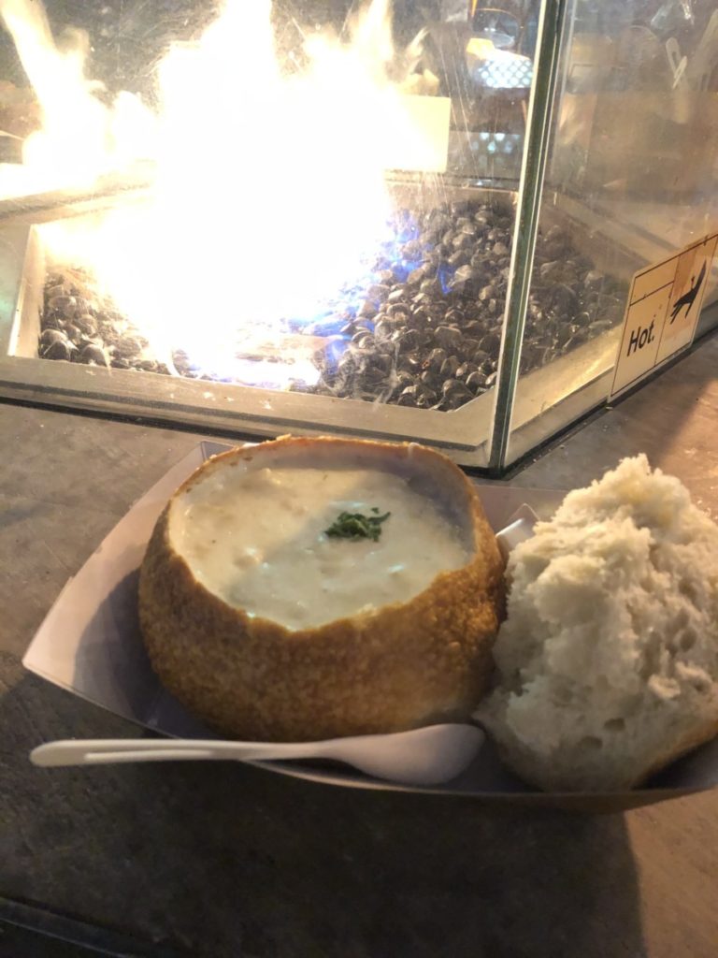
| depth of the bread bowl crust at (328, 655) (millimetres) | 403 |
| the chopped green herb garnish at (357, 526) camera distance (millimetres) | 454 |
| point-to-point distance the chopped green herb garnish at (357, 526)–the creamy soup at (299, 550) (millimetres) | 24 |
| foreground pick, the fire pit at (372, 318) vs the creamy soup at (299, 550) | creamy soup |
| the crusty bread roll at (323, 590) depth from viewpoint (millimetres) | 428 |
| real distance the white plastic spoon at (355, 751) to the crusty bread roll at (323, 590) (millimetres) | 62 |
